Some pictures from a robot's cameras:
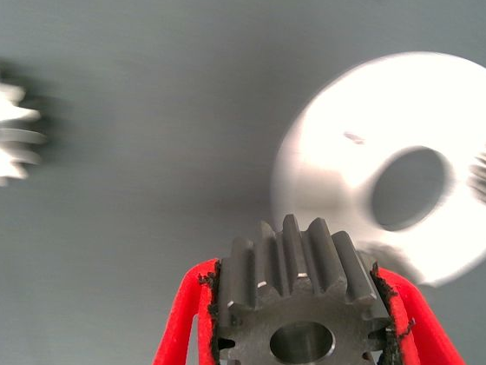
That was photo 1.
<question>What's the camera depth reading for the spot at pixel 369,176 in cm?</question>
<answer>18.0 cm</answer>
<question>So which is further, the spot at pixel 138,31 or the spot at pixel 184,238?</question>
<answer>The spot at pixel 184,238</answer>
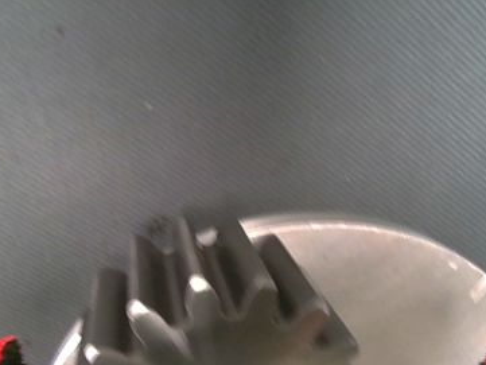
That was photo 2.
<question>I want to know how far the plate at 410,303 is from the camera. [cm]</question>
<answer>11.8 cm</answer>
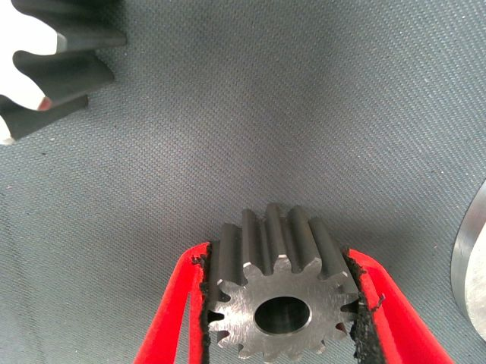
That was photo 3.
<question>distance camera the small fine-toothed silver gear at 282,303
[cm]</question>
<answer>8.6 cm</answer>
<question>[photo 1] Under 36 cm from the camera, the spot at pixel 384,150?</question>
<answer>Yes</answer>
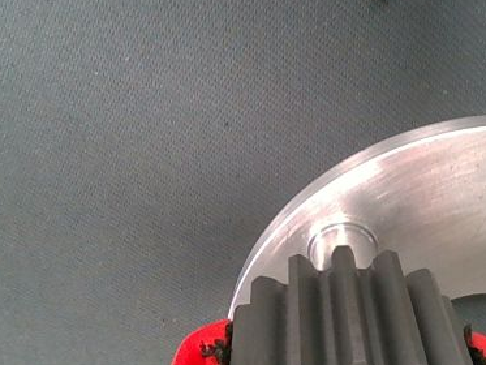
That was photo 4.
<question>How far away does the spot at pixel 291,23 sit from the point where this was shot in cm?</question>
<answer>11.0 cm</answer>
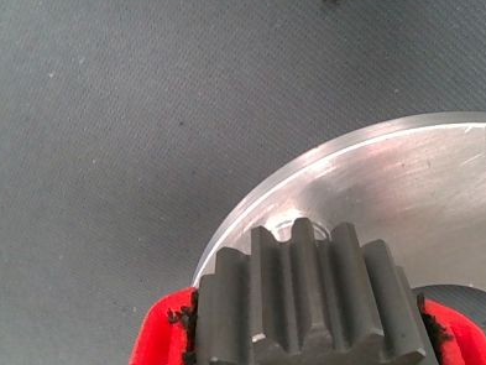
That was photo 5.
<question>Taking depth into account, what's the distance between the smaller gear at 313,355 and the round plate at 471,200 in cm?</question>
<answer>6.0 cm</answer>
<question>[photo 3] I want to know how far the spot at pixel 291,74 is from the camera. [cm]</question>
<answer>7.7 cm</answer>
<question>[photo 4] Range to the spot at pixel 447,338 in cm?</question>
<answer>7.5 cm</answer>
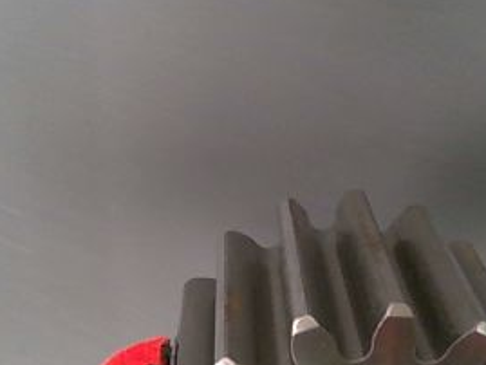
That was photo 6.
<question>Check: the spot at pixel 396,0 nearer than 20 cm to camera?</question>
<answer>Yes</answer>
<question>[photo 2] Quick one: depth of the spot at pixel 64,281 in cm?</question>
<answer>11.5 cm</answer>
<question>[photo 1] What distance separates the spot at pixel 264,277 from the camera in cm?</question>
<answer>7.4 cm</answer>
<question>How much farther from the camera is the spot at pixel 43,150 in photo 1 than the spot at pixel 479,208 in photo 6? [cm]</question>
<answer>2.5 cm</answer>
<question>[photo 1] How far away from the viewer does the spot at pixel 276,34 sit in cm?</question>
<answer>15.8 cm</answer>
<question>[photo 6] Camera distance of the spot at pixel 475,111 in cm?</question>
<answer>13.8 cm</answer>
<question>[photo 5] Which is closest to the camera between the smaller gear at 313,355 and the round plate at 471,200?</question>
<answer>The smaller gear</answer>
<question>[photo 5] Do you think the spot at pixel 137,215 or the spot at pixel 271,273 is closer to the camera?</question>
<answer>The spot at pixel 271,273</answer>
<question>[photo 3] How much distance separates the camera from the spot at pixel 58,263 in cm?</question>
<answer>10.3 cm</answer>
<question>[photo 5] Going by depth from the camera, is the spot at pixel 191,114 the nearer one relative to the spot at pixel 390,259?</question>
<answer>No</answer>
